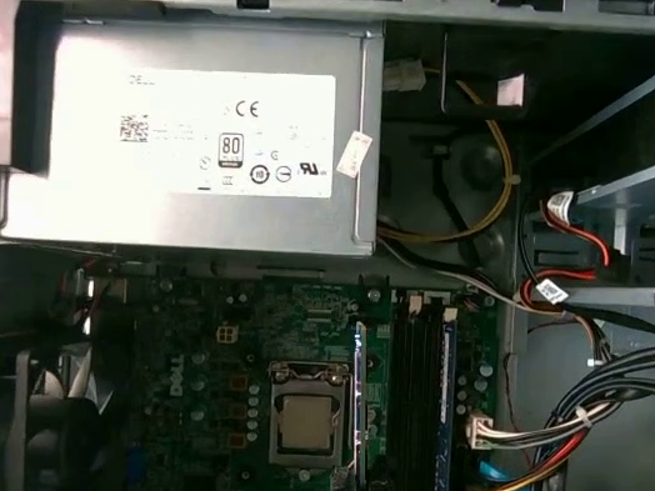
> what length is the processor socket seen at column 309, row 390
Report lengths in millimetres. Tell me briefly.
close to 66 mm
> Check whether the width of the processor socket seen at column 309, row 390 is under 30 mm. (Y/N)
N.
